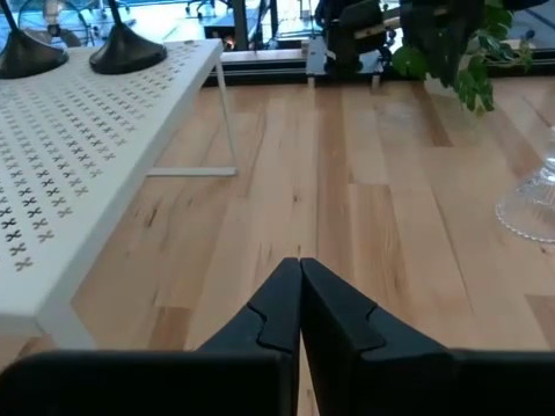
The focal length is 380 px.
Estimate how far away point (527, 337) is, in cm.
27.9
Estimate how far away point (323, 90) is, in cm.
65.1
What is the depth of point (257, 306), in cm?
7.4
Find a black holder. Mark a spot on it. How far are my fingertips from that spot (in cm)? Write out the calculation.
Where the fingertips would meet: at (301, 277), depth ≈ 11.0 cm
Black holder: at (129, 53), depth ≈ 32.3 cm
Forward = object depth - fingertip depth = 32.3 - 11.0 = 21.3 cm
Right of the fingertips ≈ -12.9 cm
Down from the fingertips ≈ -15.6 cm
Distance = sqrt(forward^2 + right^2 + down^2) = sqrt(21.3^2 + (-12.9)^2 + (-15.6)^2) = 29.4 cm
